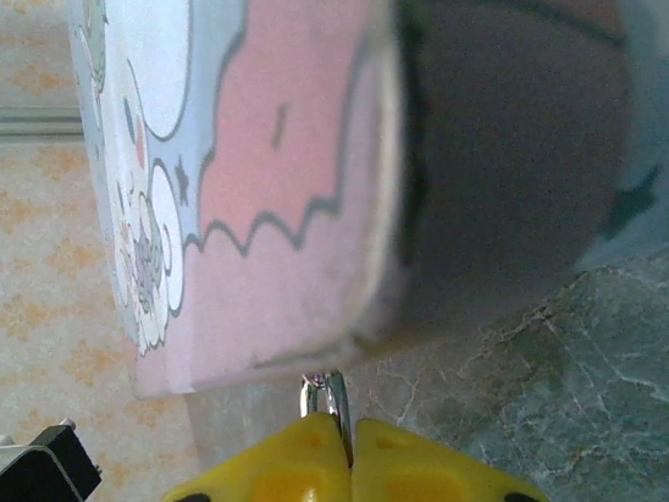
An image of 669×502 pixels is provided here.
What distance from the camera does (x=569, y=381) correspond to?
97 millimetres

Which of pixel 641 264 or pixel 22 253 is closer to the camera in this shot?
pixel 641 264

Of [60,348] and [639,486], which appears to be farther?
[60,348]

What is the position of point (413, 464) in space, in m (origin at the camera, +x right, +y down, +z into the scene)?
(0.012, 0.032, 0.070)

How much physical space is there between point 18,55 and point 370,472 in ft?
2.232

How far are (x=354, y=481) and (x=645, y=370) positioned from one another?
5.7 centimetres

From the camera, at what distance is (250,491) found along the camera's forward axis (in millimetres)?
66

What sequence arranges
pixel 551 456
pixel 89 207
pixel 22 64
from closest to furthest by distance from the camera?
pixel 551 456 < pixel 22 64 < pixel 89 207

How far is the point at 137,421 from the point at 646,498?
63.7 cm

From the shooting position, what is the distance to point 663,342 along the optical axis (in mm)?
79

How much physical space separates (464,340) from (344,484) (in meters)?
0.068

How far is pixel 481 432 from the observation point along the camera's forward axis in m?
0.123

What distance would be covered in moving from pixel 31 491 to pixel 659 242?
0.147 m

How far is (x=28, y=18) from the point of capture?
529 mm

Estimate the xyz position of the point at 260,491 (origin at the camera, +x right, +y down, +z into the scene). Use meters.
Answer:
(-0.011, 0.035, 0.069)

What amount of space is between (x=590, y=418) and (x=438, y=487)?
0.044 meters

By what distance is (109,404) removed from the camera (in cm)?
60.9

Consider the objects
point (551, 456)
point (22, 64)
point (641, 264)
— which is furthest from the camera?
point (22, 64)

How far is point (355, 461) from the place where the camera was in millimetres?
72

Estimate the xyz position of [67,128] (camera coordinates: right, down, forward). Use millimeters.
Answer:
(-372, -170, 682)

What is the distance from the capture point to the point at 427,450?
74 millimetres

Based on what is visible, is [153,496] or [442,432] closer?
[442,432]

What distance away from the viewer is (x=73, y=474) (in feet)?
0.462
